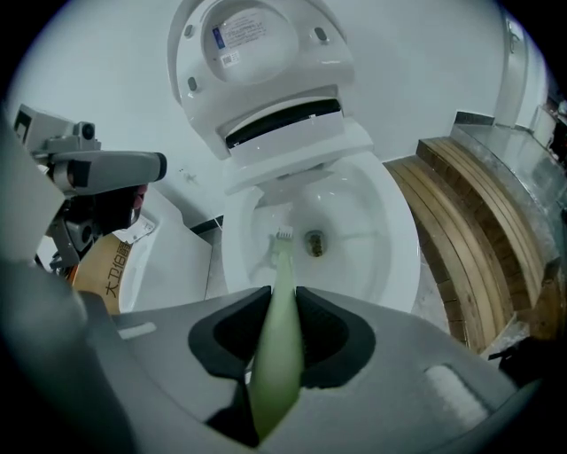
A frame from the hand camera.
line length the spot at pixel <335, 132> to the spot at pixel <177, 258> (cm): 81
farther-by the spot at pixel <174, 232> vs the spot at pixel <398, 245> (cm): 41
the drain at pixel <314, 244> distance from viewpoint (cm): 48
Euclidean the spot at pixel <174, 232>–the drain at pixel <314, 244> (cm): 67
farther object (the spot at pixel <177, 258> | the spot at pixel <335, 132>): spot at pixel <177, 258>
